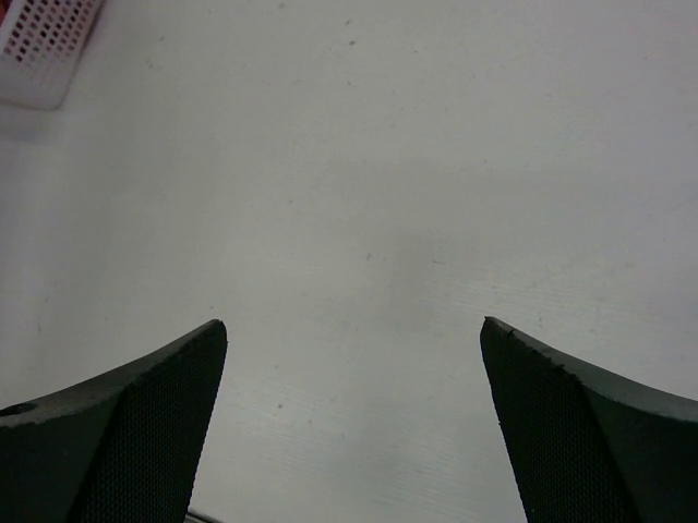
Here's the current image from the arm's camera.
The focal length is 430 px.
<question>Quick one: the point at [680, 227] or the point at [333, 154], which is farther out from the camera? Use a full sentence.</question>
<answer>For the point at [333, 154] versus the point at [680, 227], the deeper object is the point at [333, 154].</answer>
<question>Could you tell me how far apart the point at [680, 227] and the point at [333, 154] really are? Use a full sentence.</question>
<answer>The distance separating the point at [680, 227] and the point at [333, 154] is roughly 304 mm.</answer>
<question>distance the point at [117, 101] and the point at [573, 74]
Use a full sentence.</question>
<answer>The 3D distance between the point at [117, 101] and the point at [573, 74] comes to 516 mm.</answer>
